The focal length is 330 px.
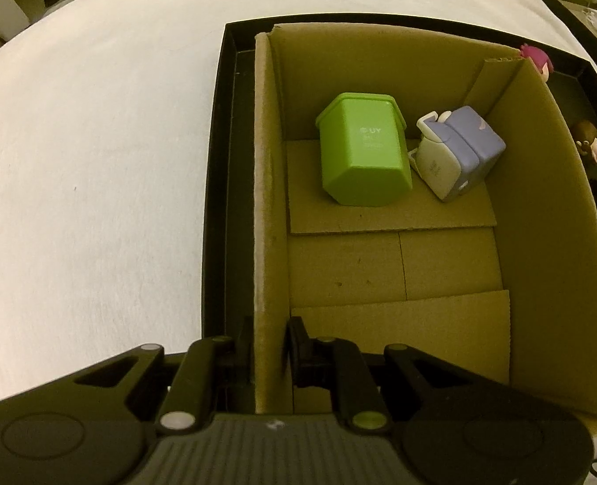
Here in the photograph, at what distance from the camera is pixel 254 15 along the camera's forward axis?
10.69 inches

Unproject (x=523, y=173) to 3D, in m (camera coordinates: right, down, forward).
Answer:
(0.135, -0.041, 0.158)

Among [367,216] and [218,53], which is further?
[218,53]

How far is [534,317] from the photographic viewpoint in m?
0.15

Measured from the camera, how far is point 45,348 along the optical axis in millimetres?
189

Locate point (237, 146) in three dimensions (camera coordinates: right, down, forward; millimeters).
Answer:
(-43, -69, 223)

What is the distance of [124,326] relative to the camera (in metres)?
0.19

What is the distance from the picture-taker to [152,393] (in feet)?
0.24

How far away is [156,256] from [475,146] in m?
0.21

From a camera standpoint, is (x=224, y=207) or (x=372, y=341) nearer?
(x=372, y=341)

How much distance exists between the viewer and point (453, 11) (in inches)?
10.53

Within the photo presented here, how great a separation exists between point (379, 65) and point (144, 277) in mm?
194

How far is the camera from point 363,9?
270 mm

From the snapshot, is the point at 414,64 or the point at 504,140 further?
the point at 504,140

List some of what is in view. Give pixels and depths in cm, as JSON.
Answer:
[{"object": "cardboard box", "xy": [266, 199], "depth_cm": 11.0}]

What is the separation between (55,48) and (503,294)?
54.2 centimetres

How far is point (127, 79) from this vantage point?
25.5 centimetres

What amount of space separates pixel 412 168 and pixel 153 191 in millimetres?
181
